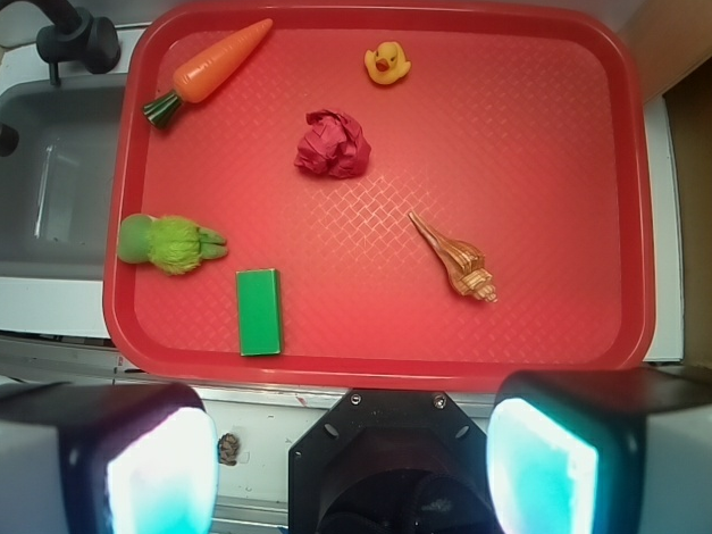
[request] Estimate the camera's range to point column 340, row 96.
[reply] Point column 340, row 96 sits about 0.299 meters away.
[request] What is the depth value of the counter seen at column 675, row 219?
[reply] Depth: 0.296 meters.
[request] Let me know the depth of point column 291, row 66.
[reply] It's roughly 0.302 meters from the lens.
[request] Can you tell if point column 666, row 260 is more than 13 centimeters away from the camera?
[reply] Yes
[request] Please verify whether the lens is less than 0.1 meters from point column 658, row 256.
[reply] No
